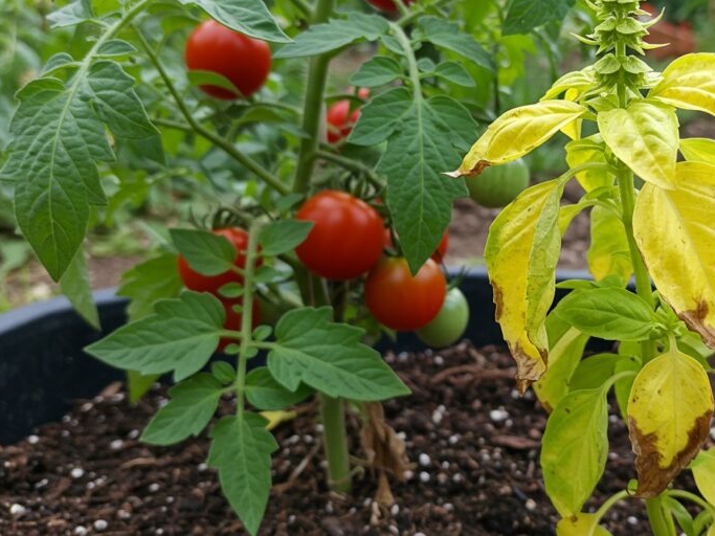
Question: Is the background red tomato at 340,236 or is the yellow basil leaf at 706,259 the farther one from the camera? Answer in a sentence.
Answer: Comparing the background red tomato at 340,236 with the yellow basil leaf at 706,259, the object at greater depth is the background red tomato.

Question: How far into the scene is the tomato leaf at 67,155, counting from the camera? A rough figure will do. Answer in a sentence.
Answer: The range from the camera to the tomato leaf at 67,155 is 0.70 meters.

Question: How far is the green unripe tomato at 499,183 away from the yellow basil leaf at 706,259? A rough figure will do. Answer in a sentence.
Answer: Going straight from the green unripe tomato at 499,183 to the yellow basil leaf at 706,259 covers 0.29 meters.

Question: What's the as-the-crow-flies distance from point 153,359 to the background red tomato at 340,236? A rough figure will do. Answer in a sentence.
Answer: The Euclidean distance from point 153,359 to the background red tomato at 340,236 measures 0.13 meters.

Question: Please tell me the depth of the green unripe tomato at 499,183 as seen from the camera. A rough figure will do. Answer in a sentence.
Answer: The green unripe tomato at 499,183 lies at roughly 0.90 meters from the camera.

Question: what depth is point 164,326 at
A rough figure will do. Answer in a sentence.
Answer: The camera sees point 164,326 at a depth of 0.80 meters.

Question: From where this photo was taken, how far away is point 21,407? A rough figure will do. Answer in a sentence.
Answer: The distance from the camera to point 21,407 is 1.06 meters.

